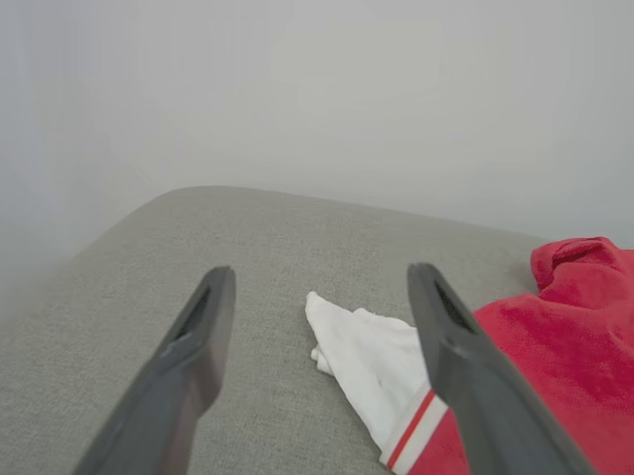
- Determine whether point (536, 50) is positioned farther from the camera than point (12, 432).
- yep
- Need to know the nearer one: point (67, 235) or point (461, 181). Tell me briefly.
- Looking at point (67, 235) and point (461, 181), the camera sits closer to point (461, 181).
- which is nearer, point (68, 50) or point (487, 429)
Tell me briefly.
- From the camera's viewpoint, the closer of point (68, 50) and point (487, 429) is point (487, 429).
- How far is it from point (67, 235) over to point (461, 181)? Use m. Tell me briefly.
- Taking depth into account, point (67, 235) and point (461, 181) are 0.712 m apart.
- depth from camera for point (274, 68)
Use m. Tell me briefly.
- Point (274, 68) has a depth from the camera of 0.589 m.
